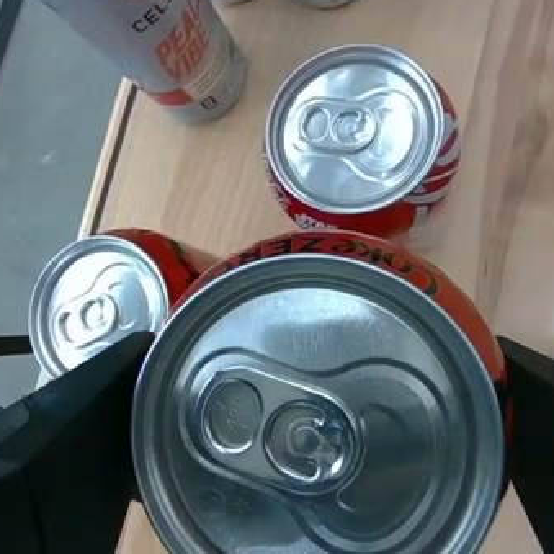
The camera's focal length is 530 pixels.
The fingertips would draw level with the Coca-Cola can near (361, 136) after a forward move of seven centimetres.
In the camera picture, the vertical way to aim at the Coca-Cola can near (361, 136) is up.
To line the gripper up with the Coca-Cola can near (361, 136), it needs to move two centimetres to the right.
